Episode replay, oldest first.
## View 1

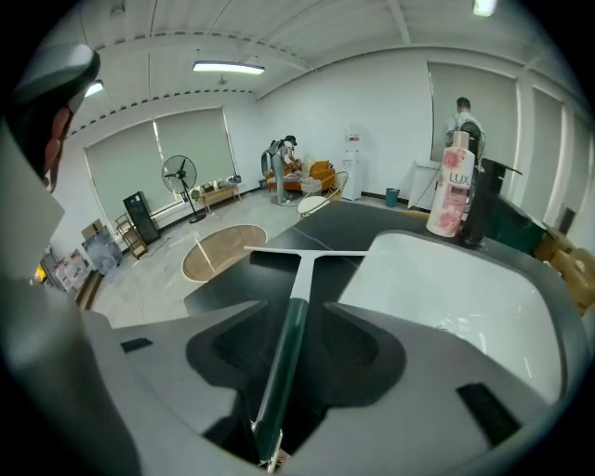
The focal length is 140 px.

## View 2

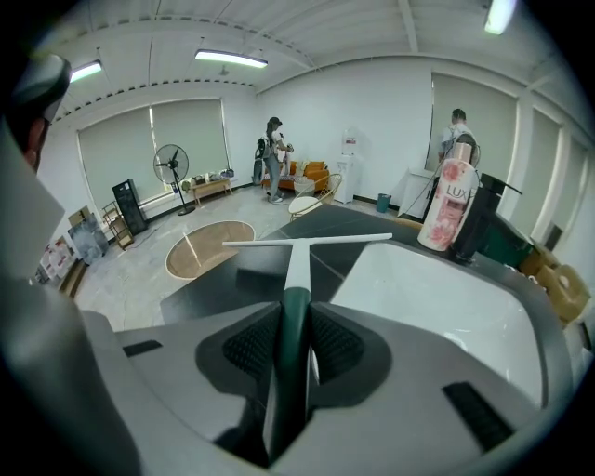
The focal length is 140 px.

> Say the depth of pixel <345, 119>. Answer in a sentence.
Measured from the camera, pixel <345, 119> is 2.1 m away.
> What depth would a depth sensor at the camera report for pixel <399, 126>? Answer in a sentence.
Pixel <399, 126> is at a depth of 1.6 m.
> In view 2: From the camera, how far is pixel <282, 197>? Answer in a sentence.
Along the camera's viewing axis, pixel <282, 197> is 2.8 m out.
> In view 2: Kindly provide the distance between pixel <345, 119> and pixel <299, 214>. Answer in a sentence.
The Euclidean distance from pixel <345, 119> to pixel <299, 214> measures 2.4 m.
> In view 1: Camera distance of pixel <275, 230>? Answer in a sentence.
The distance between the camera and pixel <275, 230> comes out to 1.9 m.
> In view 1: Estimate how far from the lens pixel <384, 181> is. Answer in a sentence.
Measured from the camera, pixel <384, 181> is 2.3 m away.
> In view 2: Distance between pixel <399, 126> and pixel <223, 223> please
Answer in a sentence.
The segment joining pixel <399, 126> and pixel <223, 223> has a length of 2.9 m.
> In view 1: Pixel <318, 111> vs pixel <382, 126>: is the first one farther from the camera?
yes
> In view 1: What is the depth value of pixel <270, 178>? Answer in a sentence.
Pixel <270, 178> appears at a camera distance of 3.5 m.
